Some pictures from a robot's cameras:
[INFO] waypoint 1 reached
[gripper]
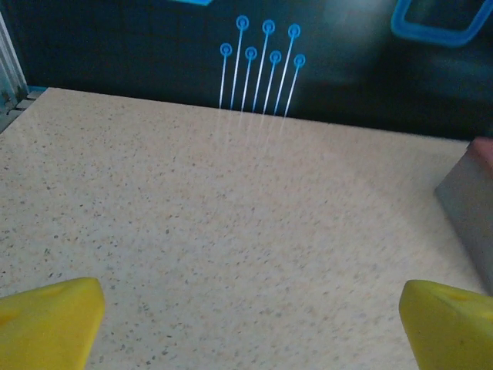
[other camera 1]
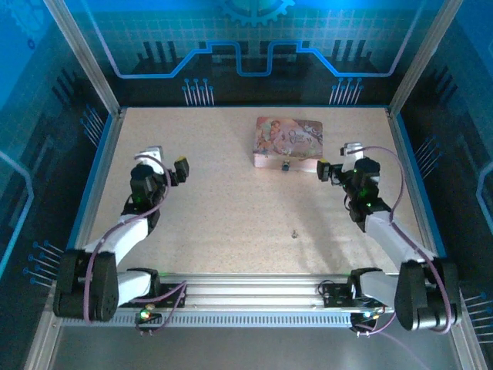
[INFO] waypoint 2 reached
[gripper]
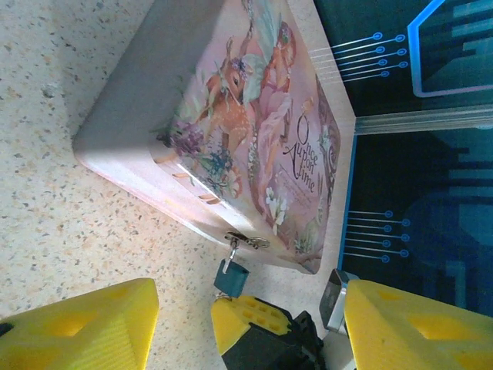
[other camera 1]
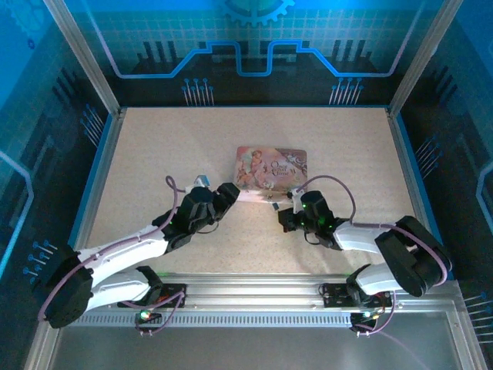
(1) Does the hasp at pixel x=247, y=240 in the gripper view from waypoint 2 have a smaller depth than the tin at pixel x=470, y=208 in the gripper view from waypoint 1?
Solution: yep
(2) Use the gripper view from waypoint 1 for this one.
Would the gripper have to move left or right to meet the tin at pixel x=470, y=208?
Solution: right
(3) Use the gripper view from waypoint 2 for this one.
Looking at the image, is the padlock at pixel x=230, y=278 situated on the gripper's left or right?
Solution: left
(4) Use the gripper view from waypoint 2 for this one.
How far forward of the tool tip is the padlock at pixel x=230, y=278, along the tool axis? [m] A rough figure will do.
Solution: 0.11m
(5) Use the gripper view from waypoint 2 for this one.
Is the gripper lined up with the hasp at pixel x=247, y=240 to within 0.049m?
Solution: nope
